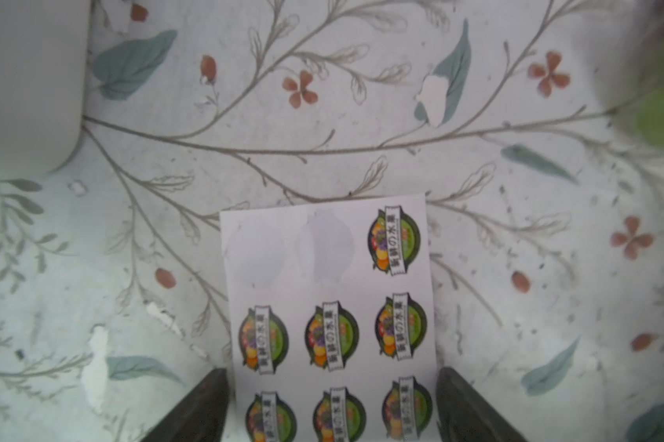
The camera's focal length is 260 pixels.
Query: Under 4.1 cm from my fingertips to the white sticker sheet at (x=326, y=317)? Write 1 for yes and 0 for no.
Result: 1
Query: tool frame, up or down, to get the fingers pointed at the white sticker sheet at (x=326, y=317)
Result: up
